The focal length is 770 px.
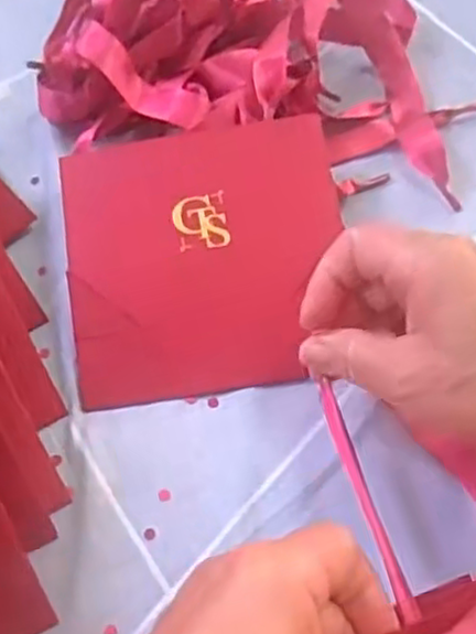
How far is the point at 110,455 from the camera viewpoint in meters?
0.35

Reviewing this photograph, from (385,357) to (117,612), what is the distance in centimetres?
15.3

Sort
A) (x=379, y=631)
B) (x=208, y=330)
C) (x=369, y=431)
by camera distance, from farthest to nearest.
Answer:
1. (x=208, y=330)
2. (x=369, y=431)
3. (x=379, y=631)

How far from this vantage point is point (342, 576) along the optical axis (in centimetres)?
24.8

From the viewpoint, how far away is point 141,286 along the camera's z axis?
38.2 cm

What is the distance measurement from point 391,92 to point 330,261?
19.0 cm

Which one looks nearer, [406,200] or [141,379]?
[141,379]

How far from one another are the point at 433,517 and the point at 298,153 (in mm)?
196

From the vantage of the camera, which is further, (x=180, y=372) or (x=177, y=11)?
(x=177, y=11)

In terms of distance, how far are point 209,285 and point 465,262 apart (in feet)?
0.46

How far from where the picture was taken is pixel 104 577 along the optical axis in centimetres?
32.2

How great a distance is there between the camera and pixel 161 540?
32.9 cm

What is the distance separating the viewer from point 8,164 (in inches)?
17.92

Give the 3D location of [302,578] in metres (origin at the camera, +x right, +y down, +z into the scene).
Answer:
(0.020, 0.079, 0.229)

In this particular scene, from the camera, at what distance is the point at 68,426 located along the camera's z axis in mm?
358

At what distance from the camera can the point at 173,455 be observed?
1.144 ft

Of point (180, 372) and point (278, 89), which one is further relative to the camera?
point (278, 89)

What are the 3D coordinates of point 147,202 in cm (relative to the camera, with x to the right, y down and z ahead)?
(-4.7, -5.9, 40.2)

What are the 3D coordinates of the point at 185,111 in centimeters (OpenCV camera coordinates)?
(-2.9, -11.2, 43.0)

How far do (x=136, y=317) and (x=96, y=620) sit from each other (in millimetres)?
143

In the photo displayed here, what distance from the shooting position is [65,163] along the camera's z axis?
414 millimetres

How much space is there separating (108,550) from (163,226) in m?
0.16

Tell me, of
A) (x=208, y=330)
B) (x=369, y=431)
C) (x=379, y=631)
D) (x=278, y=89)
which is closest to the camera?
(x=379, y=631)
